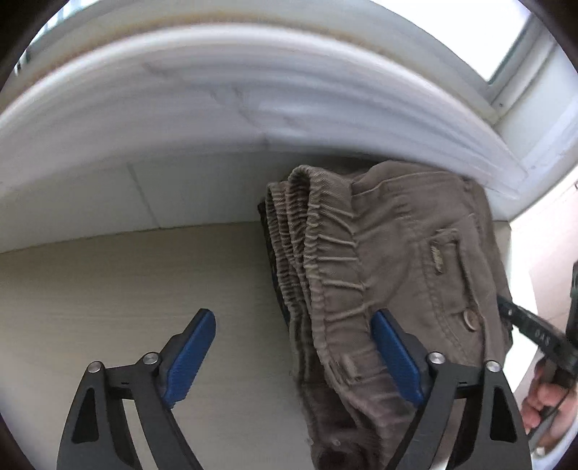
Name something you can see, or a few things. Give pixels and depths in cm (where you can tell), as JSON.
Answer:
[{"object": "waistband", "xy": [318, 246]}, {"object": "white moulding", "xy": [252, 108], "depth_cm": 12.4}, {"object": "pants", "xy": [397, 260]}, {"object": "small label", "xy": [437, 257]}, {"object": "button", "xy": [470, 319]}]

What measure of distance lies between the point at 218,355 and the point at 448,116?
33.7cm

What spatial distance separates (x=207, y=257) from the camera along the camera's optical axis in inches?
9.21

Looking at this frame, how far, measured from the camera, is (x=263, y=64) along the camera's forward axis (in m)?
0.101

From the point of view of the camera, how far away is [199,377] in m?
0.177

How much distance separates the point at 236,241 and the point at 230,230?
0.015 meters

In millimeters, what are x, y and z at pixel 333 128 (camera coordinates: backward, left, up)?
(-144, -33, 83)

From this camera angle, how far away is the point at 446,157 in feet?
0.581

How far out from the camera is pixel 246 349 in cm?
20.1

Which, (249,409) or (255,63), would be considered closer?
(255,63)

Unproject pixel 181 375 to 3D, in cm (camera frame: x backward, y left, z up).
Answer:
(-6.5, 4.1, -5.0)

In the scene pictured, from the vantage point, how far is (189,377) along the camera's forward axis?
0.232ft

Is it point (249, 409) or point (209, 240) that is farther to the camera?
point (209, 240)

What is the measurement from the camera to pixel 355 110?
0.455 feet

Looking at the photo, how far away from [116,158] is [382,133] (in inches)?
8.07

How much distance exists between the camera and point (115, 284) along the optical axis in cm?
19.8

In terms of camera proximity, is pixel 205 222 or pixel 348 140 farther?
pixel 205 222

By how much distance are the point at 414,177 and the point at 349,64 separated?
0.349ft
